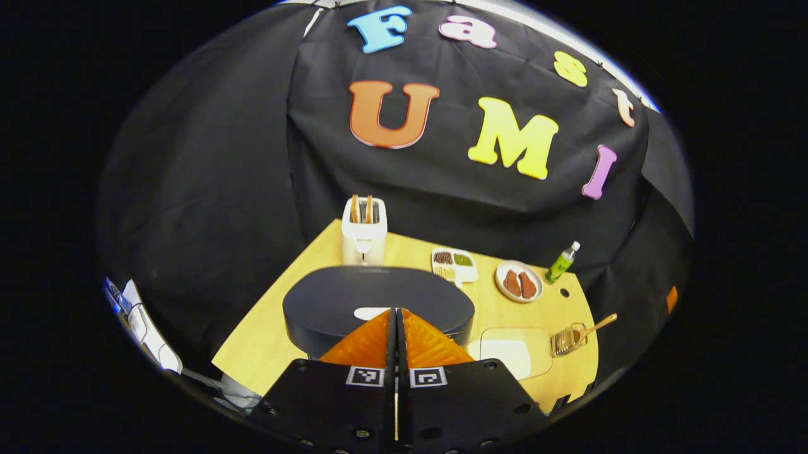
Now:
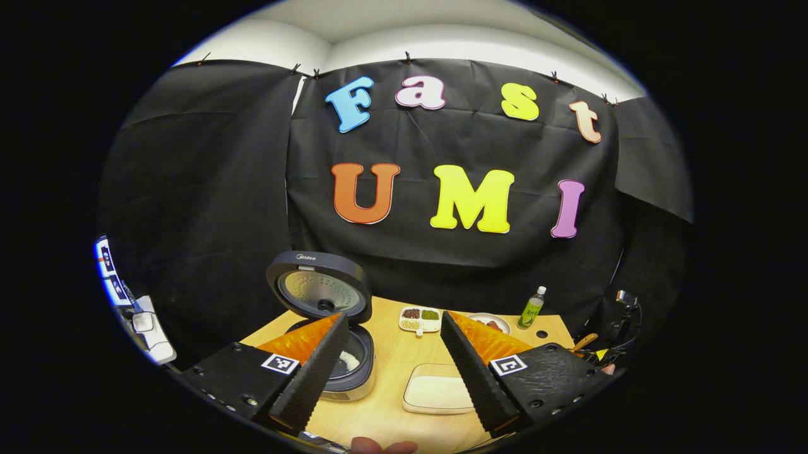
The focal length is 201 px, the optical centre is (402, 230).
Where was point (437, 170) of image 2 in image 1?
[482, 101]
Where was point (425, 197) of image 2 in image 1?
[465, 126]
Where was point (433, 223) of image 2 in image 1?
[471, 154]
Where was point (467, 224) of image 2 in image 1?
[507, 162]
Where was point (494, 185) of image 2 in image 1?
[539, 129]
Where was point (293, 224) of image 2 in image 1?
[292, 150]
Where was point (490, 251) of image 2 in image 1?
[524, 195]
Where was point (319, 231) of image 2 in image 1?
[326, 156]
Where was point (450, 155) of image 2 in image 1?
[498, 90]
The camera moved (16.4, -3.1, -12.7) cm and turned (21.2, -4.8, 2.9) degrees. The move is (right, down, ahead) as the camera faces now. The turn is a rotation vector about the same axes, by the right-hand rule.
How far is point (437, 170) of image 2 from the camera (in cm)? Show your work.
Same point in image 1: (482, 101)
Lens distortion: too large to triangulate
Depth by eye ≈ 76.9 cm
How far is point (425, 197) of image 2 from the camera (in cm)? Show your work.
Same point in image 1: (465, 126)
Lens distortion: too large to triangulate
Depth by eye ≈ 80.8 cm
